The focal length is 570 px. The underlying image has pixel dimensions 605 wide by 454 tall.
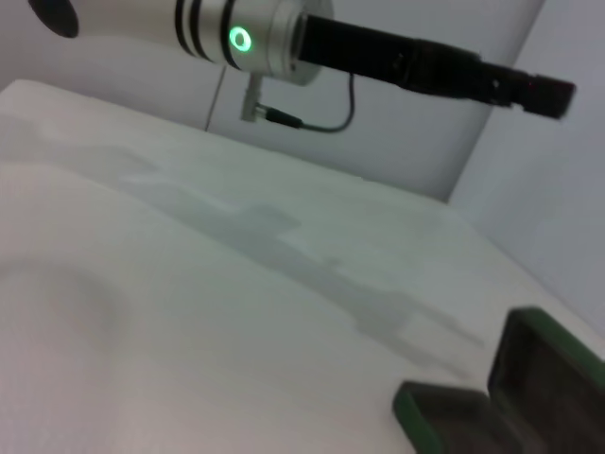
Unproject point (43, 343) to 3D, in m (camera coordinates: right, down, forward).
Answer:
(-0.130, 0.057, 0.283)

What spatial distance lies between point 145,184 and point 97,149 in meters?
0.07

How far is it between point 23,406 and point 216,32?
0.699ft

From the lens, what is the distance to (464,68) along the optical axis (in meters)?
0.27

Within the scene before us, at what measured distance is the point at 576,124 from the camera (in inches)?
26.09

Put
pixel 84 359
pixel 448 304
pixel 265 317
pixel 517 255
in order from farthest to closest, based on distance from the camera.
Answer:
pixel 517 255 → pixel 448 304 → pixel 265 317 → pixel 84 359

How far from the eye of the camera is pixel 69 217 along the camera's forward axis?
415 mm

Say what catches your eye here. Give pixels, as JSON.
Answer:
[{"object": "case", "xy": [444, 417]}]

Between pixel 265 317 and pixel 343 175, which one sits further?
pixel 343 175

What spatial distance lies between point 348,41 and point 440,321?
0.26 meters

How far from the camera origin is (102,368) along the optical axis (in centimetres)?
28.0

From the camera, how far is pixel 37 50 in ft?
2.17

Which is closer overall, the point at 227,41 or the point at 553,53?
the point at 227,41

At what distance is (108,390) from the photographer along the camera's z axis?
0.27 m

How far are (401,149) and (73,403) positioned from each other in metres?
0.65

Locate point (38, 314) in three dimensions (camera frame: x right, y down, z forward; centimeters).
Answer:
(-14.2, 4.5, 30.3)

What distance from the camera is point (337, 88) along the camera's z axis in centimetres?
75.9

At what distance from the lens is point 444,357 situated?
0.41m
